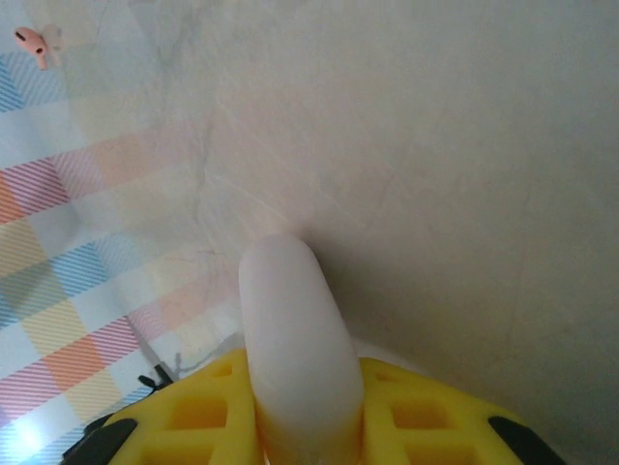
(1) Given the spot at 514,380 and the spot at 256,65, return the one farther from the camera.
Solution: the spot at 256,65
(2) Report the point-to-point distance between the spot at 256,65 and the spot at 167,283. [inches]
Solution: 9.2 inches
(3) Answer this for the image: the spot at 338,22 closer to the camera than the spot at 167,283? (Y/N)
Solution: Y
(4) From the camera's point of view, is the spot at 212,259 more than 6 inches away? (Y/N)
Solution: Y
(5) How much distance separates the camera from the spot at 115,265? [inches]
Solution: 21.4 inches
